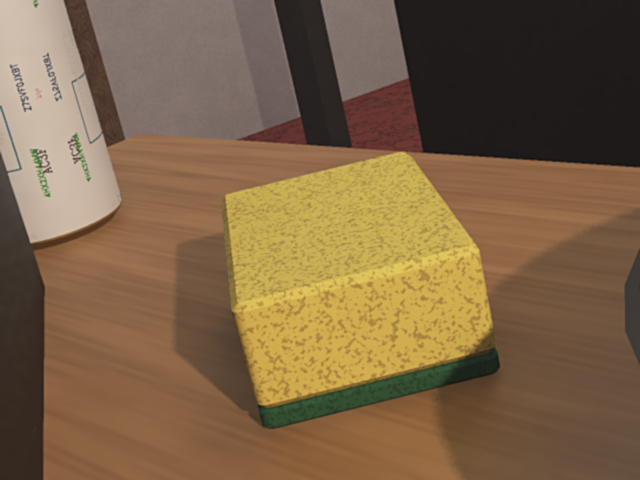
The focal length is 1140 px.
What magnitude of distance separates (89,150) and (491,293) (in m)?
0.219

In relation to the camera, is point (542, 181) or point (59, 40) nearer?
point (542, 181)

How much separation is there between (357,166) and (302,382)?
105 millimetres

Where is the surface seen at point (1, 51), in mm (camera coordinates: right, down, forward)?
(-131, -78, 468)

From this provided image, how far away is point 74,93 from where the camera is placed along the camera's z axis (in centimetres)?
49.2

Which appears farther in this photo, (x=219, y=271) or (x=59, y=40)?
(x=59, y=40)

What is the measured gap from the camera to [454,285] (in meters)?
0.296

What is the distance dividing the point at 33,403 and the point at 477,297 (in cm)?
13.2

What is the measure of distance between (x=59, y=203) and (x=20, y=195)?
0.055 ft

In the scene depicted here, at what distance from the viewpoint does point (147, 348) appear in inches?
14.70

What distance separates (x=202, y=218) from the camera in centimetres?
49.1

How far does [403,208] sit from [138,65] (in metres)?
3.715

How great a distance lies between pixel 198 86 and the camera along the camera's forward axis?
4.069 meters

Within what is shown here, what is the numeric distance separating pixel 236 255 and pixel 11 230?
109mm

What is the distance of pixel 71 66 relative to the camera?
1.613ft

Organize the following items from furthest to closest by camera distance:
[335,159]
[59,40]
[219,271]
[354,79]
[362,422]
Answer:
[354,79], [335,159], [59,40], [219,271], [362,422]

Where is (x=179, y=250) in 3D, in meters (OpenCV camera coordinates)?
(-0.057, 0.004, 0.458)

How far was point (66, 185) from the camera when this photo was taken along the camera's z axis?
1.614 feet

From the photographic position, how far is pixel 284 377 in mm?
299

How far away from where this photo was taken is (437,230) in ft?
1.018

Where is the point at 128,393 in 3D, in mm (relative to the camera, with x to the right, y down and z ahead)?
(-58, 47, 345)

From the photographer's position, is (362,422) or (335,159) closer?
(362,422)

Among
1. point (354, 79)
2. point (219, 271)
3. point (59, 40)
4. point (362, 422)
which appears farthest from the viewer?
point (354, 79)
